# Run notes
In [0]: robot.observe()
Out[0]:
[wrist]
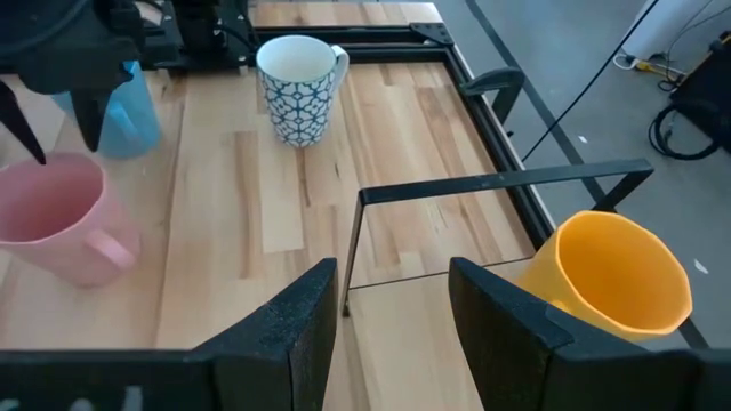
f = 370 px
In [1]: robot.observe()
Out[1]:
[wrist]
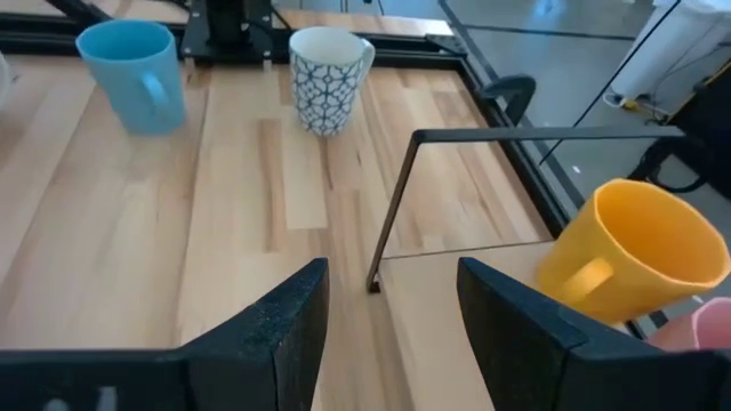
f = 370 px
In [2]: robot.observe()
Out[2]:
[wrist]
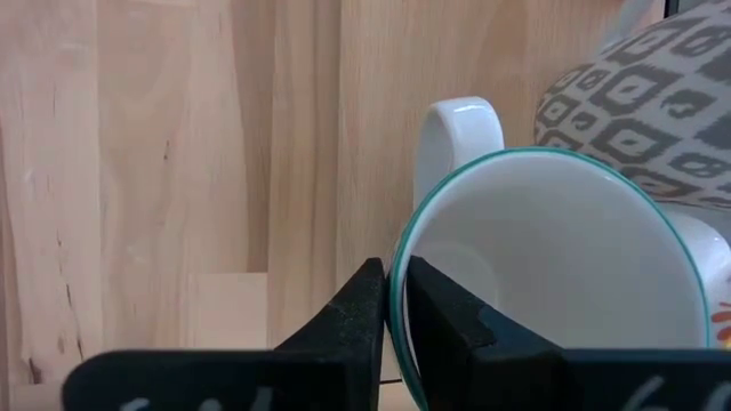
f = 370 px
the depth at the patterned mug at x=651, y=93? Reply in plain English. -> Its depth is about 0.134 m.
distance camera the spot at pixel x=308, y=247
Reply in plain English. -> Close to 0.237 m.
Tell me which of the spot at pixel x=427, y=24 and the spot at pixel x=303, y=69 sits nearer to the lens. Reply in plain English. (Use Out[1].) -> The spot at pixel x=303, y=69 sits closer.
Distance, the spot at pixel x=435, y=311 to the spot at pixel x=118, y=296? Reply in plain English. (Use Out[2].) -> Looks like 0.213 m.
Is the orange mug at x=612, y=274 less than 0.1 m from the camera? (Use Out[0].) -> No.
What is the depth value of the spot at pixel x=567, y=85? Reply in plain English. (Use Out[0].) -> Roughly 2.144 m from the viewpoint.
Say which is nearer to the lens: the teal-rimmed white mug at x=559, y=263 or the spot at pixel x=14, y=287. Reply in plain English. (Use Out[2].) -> The teal-rimmed white mug at x=559, y=263.
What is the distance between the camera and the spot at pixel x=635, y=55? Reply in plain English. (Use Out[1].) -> 2.291 m from the camera.
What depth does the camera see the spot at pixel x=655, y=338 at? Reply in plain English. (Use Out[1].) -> Depth: 0.227 m.
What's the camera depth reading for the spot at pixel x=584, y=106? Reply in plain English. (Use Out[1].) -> It's 2.302 m away.
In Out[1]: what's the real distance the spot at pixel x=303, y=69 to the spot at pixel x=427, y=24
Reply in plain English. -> I get 0.418 m.
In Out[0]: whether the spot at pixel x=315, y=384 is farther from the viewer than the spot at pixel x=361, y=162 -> No.
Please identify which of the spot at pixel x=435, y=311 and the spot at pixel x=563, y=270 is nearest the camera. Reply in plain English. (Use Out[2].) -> The spot at pixel x=435, y=311 is closer to the camera.
